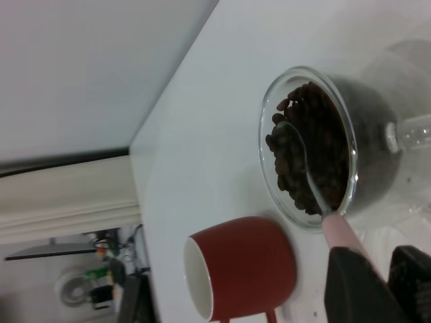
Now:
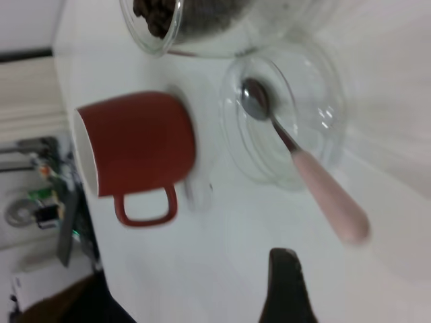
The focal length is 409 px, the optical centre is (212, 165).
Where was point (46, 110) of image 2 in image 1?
[122, 204]
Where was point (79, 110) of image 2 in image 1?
[192, 236]
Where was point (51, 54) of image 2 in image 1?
[128, 153]
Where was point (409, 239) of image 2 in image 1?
out of view
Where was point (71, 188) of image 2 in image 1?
[130, 272]
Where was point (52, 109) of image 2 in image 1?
[127, 203]
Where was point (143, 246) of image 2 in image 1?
out of view
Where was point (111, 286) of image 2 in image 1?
out of view
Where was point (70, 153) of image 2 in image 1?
[131, 237]
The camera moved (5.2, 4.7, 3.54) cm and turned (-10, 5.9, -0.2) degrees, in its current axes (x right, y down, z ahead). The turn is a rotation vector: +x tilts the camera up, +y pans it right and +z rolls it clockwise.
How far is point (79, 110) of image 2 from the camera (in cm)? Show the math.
Same point in image 1: (192, 236)
Lens distortion: small
With the camera's turn undone = (192, 236) rotated by (10, -5.9, 0.2) degrees = (150, 164)
Disparity in x = 150 − 79 = 71 px
Pixels from centre = 150 − 212 = -62 px
Depth = (focal length × move right − pixels from centre × move ahead) / disparity = (409 × 5.2 − (-62) × 3.54) / 71 = (2126.8 − (-219.48)) / 71 = 2346.28 / 71 = 33.0 cm
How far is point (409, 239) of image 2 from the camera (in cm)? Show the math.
Same point in image 1: out of view, so can't triangulate
Depth ≈ 18.9 cm
